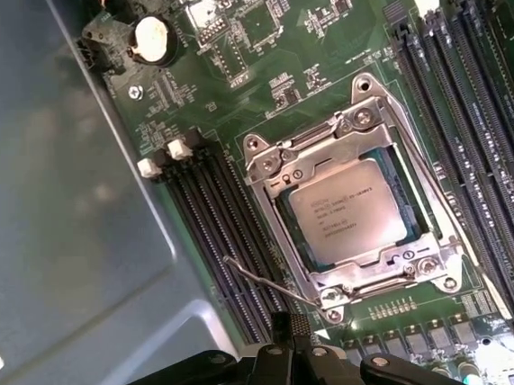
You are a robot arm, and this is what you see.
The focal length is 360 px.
Scanning the image like a line of Arabic text, which would you come to first, the cpu or the long black connector strips?
The cpu
When the long black connector strips is pulled away from the cpu, which side of the long black connector strips goes last, left or right?
Right
